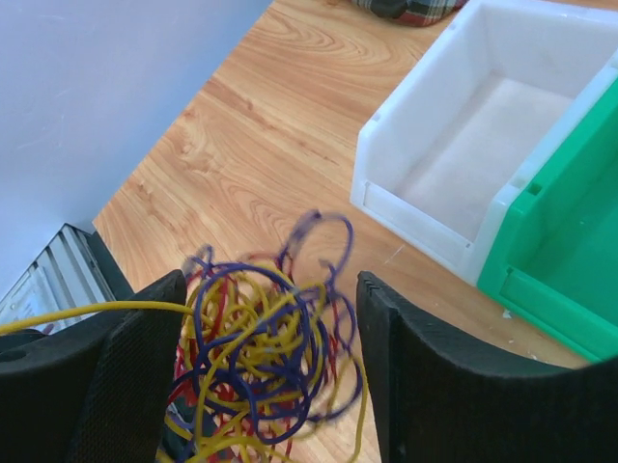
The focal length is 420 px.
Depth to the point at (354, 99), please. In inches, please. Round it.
17in.
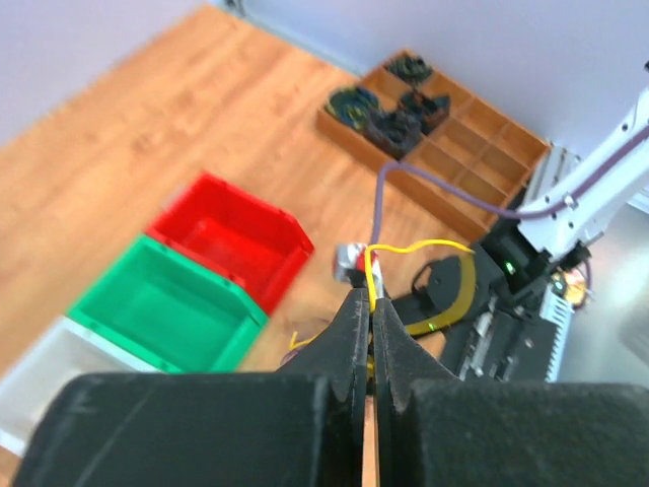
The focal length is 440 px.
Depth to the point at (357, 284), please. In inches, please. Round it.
18in.
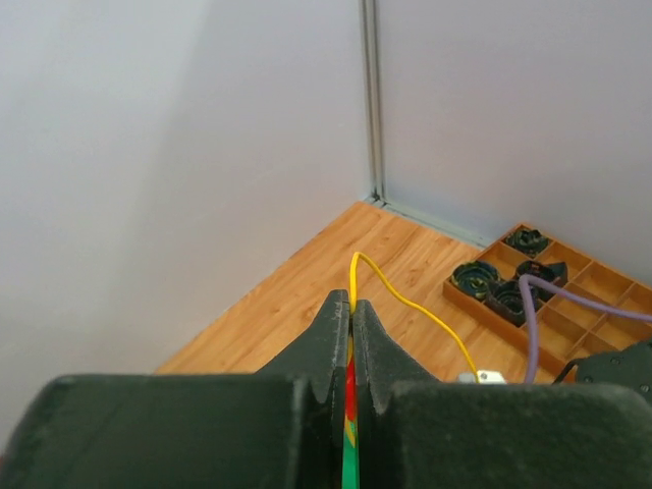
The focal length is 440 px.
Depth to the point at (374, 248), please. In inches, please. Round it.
41in.
